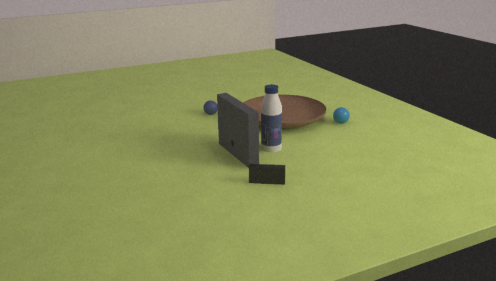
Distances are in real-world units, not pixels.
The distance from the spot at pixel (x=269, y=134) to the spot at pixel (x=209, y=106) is 11.3 inches.
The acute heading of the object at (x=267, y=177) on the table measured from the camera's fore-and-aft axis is 82 deg.
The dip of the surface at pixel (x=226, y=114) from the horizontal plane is 90 deg.
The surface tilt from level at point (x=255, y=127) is 90 deg.
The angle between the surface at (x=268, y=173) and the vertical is 0 deg.
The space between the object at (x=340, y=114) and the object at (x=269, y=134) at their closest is 7.8 inches.
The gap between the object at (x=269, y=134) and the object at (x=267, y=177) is 5.5 inches.
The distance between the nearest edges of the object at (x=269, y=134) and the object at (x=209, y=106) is 9.4 inches.
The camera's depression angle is 23 deg.
